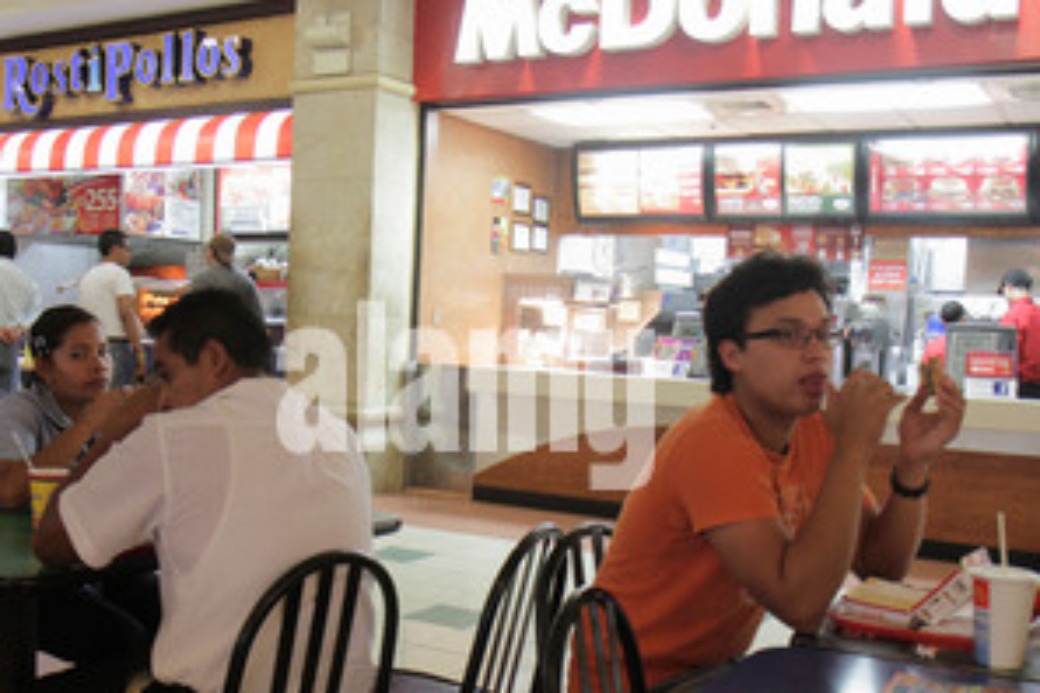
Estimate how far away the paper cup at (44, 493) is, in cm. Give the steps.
Edges: (67, 468), (32, 522)
Actual size ~ 13.1 cm
Size in pixels = sqrt((67 - 32)**2 + (522 - 468)**2) = 64 px
Focal length ~ 1220 px
Depth = focal length * actual size / size in pixels = 1220 * 13.1 / 64 = 249.7 cm
